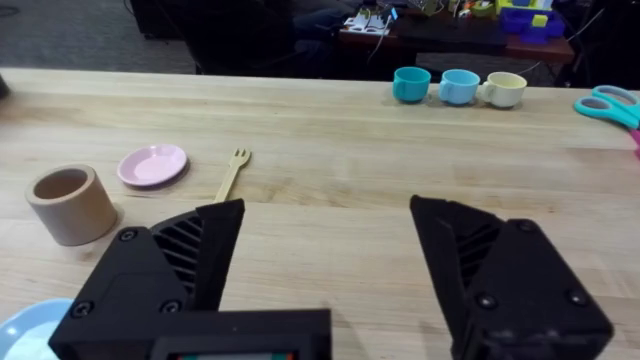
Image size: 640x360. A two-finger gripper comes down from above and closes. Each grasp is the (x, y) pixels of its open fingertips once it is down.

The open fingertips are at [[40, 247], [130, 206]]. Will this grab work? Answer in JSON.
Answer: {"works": false, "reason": "slips"}

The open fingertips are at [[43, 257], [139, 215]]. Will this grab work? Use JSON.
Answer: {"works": false, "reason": "misses"}

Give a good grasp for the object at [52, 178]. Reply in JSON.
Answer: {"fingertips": [[29, 228], [117, 187]]}

